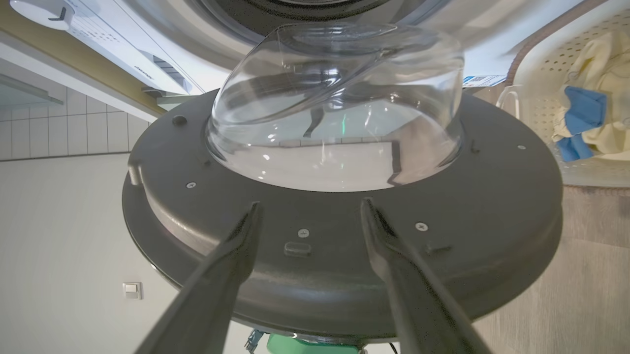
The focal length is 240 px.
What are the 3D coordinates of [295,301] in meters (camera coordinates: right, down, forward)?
(-0.009, 0.064, 0.124)

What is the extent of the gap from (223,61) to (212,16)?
0.096 m

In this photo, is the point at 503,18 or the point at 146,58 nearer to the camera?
the point at 503,18

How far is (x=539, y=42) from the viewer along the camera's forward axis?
324 mm

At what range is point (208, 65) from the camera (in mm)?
423

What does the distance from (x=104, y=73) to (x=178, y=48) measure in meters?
0.172

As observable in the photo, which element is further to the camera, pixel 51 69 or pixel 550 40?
pixel 51 69

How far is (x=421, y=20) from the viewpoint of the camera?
1.081ft

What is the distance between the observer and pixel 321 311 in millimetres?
122

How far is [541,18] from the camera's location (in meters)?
0.284

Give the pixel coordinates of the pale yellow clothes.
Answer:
[608,74]

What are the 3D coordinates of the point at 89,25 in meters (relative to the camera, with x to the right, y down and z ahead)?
(-0.316, -0.215, 0.322)

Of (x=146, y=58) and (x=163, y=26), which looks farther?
(x=146, y=58)

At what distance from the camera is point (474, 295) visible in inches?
4.85

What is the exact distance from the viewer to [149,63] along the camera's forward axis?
1.388 feet

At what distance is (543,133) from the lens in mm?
387

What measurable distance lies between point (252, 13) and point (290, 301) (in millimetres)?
361

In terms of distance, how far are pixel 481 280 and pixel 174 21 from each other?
43.6cm
